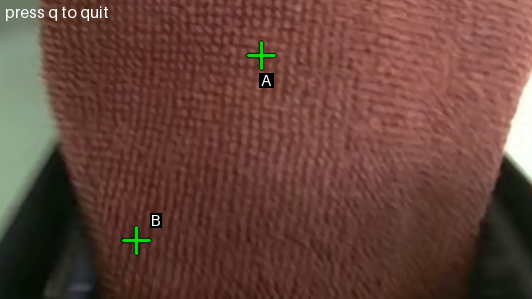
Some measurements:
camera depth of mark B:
87 mm
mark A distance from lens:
79 mm
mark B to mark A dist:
31 mm
